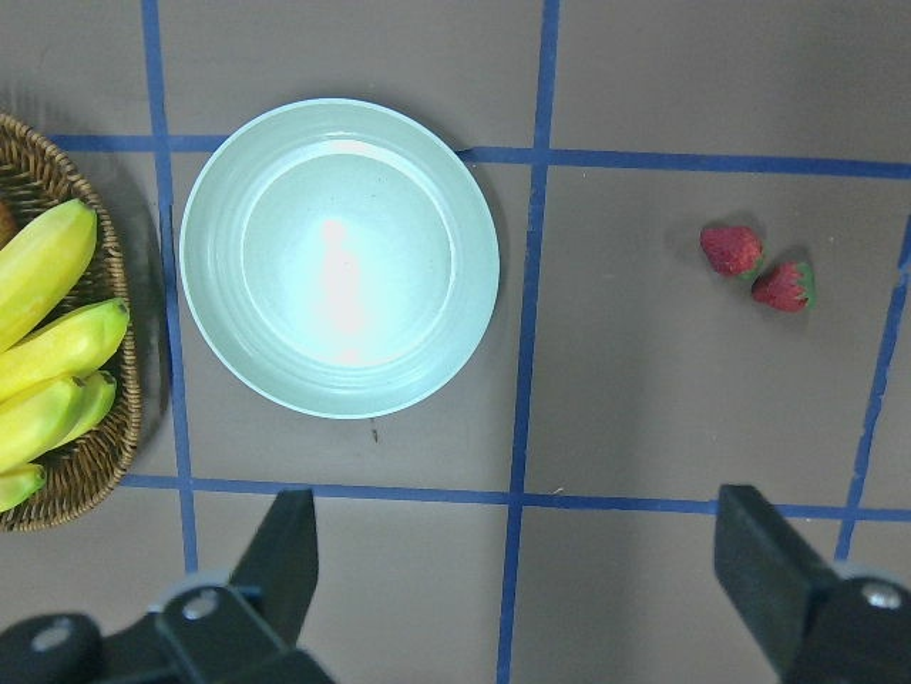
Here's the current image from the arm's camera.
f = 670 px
**Need to know: does aligning with the plate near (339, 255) require a leftward move of the jaws? Answer yes or no.**
Yes

**Using the camera on my hand, how far up or down is the plate from where I point? (in centimetres)**
3.6 up

**Depth reading at the plate? (in centimetres)**
42.6

